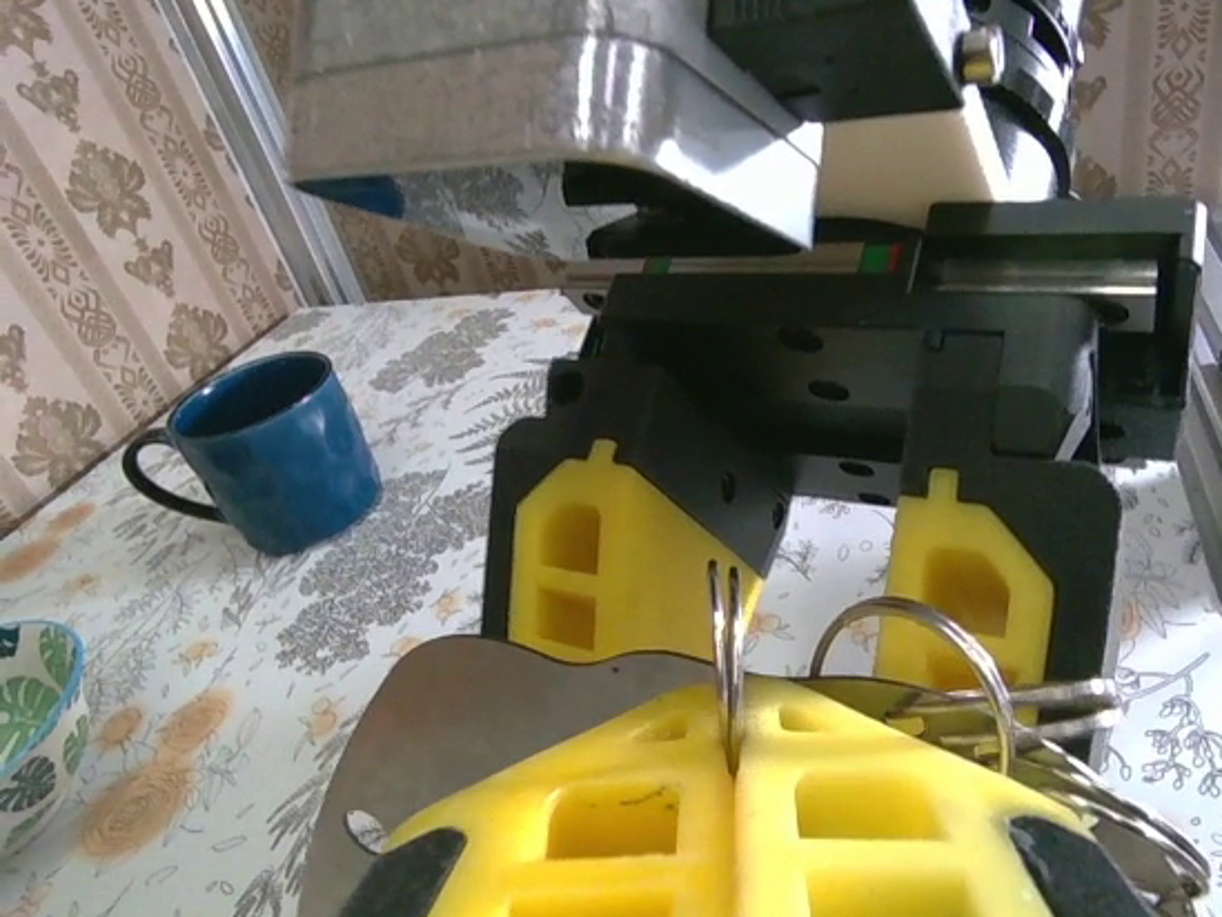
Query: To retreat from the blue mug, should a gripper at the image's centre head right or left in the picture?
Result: right
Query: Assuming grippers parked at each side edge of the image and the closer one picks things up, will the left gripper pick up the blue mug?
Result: yes
